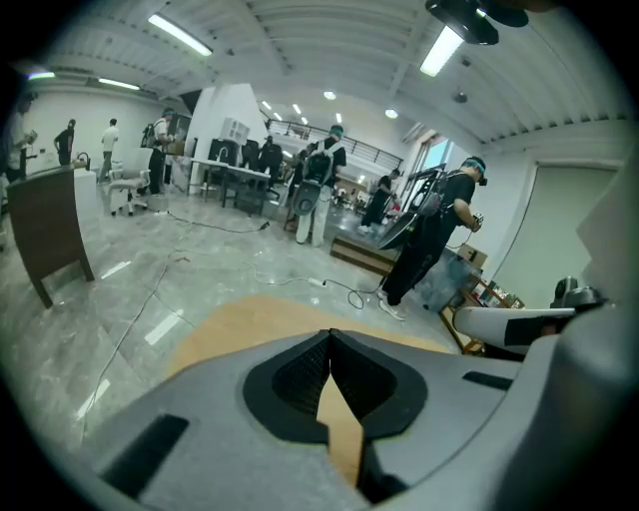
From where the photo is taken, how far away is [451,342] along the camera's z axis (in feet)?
4.12

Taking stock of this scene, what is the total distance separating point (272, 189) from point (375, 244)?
105.22 inches

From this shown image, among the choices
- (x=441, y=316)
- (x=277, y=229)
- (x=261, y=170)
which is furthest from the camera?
(x=261, y=170)

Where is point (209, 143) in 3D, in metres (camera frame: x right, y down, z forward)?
(-2.603, -2.545, 2.414)

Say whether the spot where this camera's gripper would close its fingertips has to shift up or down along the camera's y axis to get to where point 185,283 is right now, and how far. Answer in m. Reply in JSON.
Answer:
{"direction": "down", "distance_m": 0.136}

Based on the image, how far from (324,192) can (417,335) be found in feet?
6.34

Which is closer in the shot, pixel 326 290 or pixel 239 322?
pixel 239 322

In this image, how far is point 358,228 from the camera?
135.97 inches

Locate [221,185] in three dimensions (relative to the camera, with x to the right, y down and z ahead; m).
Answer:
(-2.261, -1.555, 2.724)

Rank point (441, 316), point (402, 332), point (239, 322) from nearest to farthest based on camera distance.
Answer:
point (239, 322)
point (402, 332)
point (441, 316)

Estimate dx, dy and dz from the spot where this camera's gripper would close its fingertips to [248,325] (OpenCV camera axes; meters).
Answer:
(-0.216, 0.132, 0.251)

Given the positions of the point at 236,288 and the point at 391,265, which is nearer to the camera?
the point at 236,288

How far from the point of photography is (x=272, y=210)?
8.984ft

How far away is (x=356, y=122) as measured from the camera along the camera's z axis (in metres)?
4.20

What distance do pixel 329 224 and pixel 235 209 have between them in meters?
1.84

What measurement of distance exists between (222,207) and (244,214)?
48.4cm

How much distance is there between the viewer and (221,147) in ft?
7.81

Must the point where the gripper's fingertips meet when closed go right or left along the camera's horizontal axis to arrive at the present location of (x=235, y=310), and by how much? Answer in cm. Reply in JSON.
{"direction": "left", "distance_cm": 26.7}

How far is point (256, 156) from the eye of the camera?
2.80 meters

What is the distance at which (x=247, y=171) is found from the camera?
218.9 centimetres

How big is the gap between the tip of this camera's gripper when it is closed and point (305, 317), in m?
0.38

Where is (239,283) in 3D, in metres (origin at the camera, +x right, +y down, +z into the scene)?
(-0.666, 0.208, 1.065)

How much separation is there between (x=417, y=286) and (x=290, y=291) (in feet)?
6.13

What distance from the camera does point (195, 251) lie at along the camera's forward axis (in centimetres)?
115.7

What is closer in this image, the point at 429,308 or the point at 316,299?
the point at 316,299

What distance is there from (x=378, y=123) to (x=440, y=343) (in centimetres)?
625.8

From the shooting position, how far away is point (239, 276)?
3.705 ft
